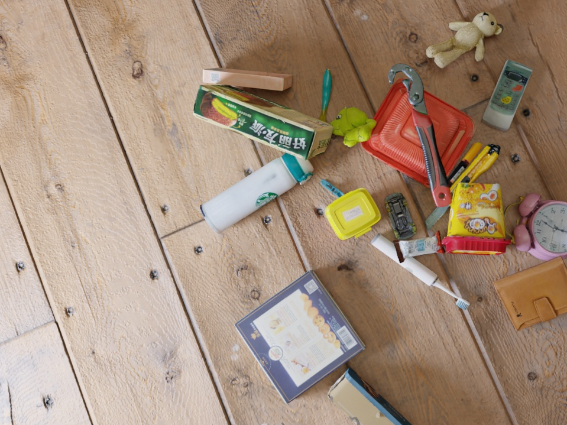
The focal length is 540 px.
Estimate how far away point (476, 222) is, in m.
0.937
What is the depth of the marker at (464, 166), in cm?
105.6
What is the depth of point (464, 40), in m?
1.022
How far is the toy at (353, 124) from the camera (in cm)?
105.2
